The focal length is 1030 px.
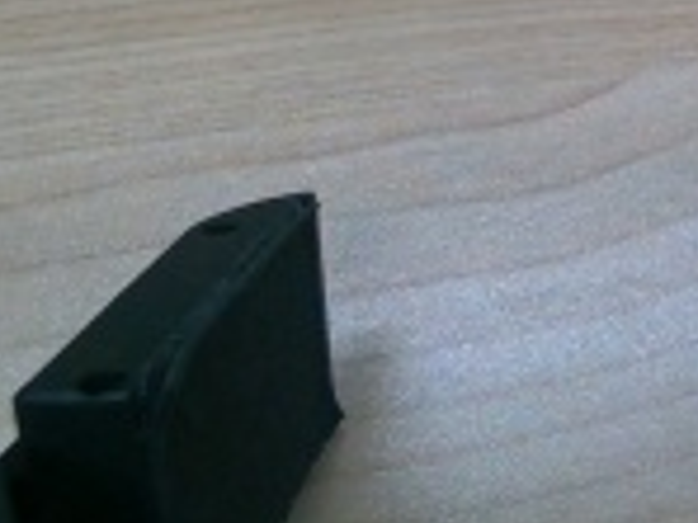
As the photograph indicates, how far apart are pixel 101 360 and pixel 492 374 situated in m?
0.047

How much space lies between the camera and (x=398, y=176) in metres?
0.119

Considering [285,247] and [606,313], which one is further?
[606,313]

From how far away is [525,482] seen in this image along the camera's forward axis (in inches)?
3.98

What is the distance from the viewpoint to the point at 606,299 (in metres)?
0.108

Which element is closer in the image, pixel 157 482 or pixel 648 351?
pixel 157 482

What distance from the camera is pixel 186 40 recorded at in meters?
0.134

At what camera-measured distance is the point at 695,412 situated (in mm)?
100

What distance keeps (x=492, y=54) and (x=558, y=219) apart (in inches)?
0.97

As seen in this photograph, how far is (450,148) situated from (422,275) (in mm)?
16

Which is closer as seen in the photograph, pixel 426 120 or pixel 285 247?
pixel 285 247

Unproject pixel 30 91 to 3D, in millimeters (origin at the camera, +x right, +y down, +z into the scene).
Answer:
(-37, -21, 135)

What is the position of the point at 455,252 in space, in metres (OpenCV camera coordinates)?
(0.012, -0.001, 0.114)

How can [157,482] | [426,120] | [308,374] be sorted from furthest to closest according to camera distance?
[426,120]
[308,374]
[157,482]

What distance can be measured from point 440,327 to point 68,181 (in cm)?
4.8

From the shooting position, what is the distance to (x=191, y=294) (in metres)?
0.078

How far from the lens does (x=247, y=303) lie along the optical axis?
0.079 meters

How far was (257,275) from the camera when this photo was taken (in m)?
0.081

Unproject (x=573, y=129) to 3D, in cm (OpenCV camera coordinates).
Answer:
(2.6, -1.5, 11.8)

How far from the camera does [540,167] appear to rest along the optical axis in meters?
0.116

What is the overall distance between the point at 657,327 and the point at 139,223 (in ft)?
0.194

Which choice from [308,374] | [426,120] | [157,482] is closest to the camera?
[157,482]
